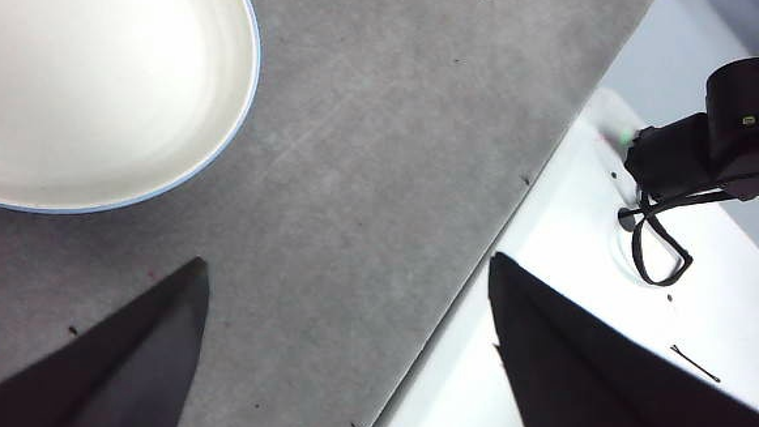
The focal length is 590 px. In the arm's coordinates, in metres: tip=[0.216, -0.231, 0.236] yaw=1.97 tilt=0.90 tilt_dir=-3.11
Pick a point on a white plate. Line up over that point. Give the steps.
White plate: at (93, 41)
Going straight down, the gripper lands at: (177, 362)
Offset right in the image ≈ -0.068 m
Offset up in the image ≈ 0.155 m
Image right, in the arm's axes = (cos(yaw), sin(yaw)) = (cos(1.97), sin(1.97)) = (-0.389, 0.921)
Image up, in the arm's axes = (-sin(yaw), cos(yaw)) = (-0.921, -0.389)
Move = offset right · image right + offset up · image up = -0.068 · (-0.389, 0.921) + 0.155 · (-0.921, -0.389) = (-0.116, -0.123) m
New position = tip + move = (0.216, -0.231) + (-0.116, -0.123) = (0.100, -0.354) m
Length of the move = √((-0.116)² + (-0.123)²) = 0.169 m
Lined up before moving (within 0.02 m)? 0.169 ≥ 0.02, so no
